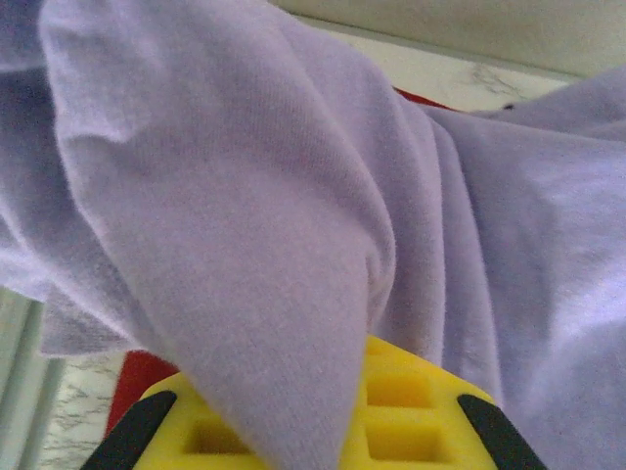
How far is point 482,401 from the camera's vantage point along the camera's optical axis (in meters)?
0.063

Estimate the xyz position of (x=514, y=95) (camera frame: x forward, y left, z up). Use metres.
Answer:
(0.208, -0.111, 0.075)

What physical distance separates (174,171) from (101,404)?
6.83 inches

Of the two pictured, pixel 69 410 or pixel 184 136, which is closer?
pixel 184 136

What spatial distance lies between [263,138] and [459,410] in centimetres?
5.5

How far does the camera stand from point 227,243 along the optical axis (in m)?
0.061

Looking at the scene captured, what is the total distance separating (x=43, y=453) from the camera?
188 mm

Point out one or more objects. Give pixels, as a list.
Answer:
- purple shirt (294, 196)

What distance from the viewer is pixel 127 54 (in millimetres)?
66

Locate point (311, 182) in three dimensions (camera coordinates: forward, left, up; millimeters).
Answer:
(69, 0, 9)

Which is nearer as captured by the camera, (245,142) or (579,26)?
(245,142)

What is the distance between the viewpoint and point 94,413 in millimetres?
187

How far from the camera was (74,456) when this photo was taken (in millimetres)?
186

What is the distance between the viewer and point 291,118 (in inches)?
2.64

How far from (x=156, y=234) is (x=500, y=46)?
0.220 metres

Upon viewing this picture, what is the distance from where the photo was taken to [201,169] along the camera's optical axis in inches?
2.57

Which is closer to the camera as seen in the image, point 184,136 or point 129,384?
point 184,136
